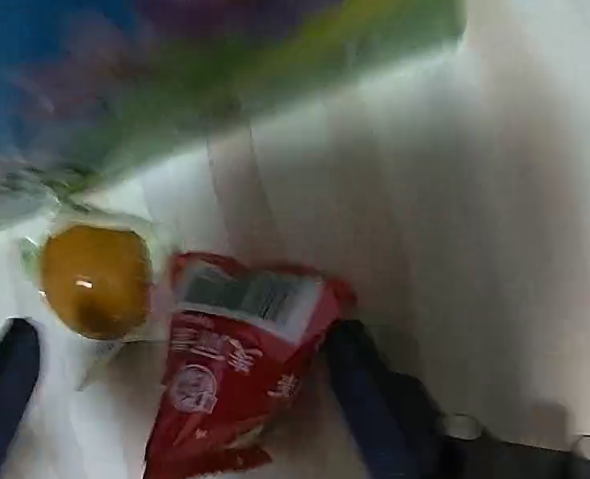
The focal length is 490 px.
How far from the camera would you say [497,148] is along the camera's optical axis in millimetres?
118

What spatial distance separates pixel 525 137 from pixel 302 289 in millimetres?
69

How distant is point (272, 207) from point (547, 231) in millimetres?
77

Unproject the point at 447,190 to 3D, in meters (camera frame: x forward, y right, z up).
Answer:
(0.123, 0.040, 0.012)

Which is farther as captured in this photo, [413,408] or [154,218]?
[154,218]

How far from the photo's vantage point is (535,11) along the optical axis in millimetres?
110

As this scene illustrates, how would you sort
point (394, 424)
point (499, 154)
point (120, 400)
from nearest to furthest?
point (394, 424), point (499, 154), point (120, 400)

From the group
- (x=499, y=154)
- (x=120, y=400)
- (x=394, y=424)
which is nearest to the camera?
(x=394, y=424)

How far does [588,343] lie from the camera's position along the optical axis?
0.365ft

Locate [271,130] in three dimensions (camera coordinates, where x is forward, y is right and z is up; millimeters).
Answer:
(138, -6, 31)

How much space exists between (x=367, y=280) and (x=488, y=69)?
6.4 cm

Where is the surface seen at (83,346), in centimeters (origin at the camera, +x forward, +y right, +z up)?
(17.6, -8.0, -4.3)

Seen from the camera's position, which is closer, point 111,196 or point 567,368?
point 567,368

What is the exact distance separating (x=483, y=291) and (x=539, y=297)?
0.051 ft

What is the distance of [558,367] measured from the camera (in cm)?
11.5

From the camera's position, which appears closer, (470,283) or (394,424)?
(394,424)

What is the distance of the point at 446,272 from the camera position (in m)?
0.124

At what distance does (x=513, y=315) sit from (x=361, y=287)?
4.2 centimetres

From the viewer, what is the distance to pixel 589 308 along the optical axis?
111 mm

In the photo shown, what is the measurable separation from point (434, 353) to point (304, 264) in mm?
44

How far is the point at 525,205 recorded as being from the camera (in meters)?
0.116

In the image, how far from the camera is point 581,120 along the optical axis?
0.109 metres

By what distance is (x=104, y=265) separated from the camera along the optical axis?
0.484ft
